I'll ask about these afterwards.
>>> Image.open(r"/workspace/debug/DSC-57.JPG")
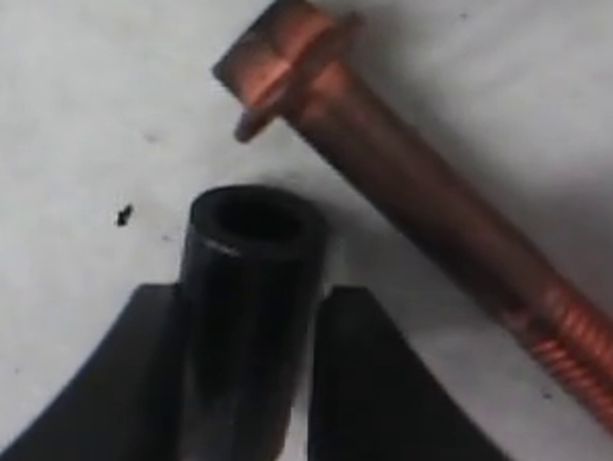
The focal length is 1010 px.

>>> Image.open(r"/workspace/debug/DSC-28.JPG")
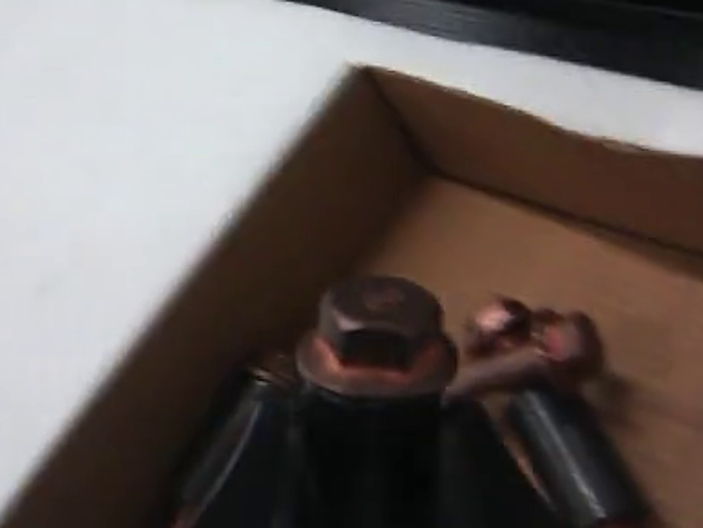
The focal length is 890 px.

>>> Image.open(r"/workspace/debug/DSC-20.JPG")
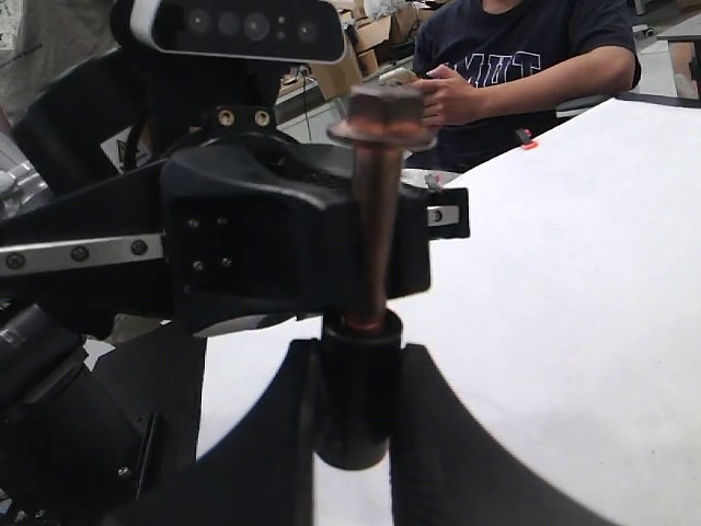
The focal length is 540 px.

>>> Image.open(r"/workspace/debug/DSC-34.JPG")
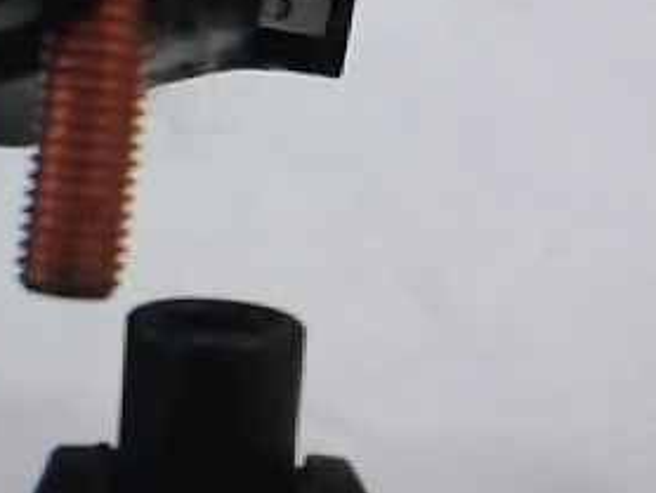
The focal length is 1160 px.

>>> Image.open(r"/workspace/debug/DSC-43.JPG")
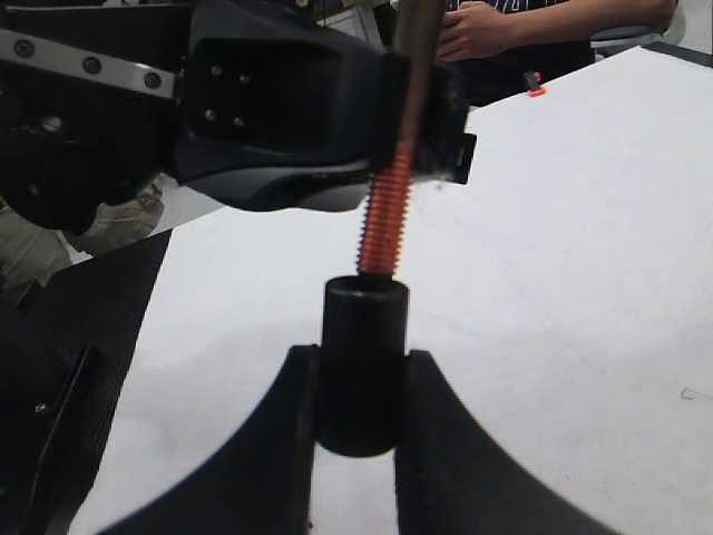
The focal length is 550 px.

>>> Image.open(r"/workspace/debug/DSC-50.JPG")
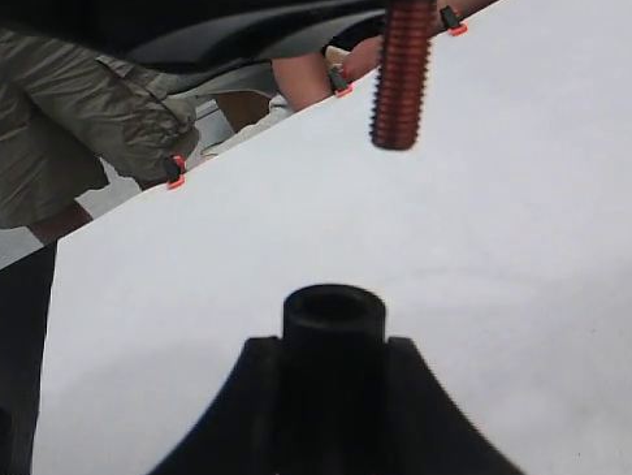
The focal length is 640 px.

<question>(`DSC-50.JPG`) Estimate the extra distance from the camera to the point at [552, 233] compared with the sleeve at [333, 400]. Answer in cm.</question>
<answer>27.0</answer>
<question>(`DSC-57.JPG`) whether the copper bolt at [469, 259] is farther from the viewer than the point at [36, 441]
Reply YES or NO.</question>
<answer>YES</answer>
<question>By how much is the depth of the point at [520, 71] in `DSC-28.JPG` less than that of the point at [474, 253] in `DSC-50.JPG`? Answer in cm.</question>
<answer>10.1</answer>
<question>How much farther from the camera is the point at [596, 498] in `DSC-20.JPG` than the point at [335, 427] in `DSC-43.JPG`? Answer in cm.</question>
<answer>15.7</answer>
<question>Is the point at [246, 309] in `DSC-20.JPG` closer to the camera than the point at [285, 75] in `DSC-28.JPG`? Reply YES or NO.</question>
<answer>YES</answer>
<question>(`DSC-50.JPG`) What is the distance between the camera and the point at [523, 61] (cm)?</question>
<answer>54.8</answer>
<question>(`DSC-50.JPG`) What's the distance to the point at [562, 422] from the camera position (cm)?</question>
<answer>28.4</answer>
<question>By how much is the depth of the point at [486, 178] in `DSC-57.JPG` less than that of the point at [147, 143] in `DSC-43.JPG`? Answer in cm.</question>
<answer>2.6</answer>
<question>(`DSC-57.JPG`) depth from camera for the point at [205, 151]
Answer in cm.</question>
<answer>13.8</answer>
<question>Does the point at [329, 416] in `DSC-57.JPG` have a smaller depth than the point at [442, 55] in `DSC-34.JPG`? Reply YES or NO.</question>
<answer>YES</answer>
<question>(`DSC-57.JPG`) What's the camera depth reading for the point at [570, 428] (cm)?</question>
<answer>13.6</answer>
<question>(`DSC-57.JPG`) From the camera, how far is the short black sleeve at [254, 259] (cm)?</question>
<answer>11.1</answer>
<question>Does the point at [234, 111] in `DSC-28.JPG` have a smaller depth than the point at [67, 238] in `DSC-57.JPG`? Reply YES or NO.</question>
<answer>NO</answer>
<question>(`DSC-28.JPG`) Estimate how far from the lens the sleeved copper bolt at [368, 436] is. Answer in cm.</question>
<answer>10.7</answer>
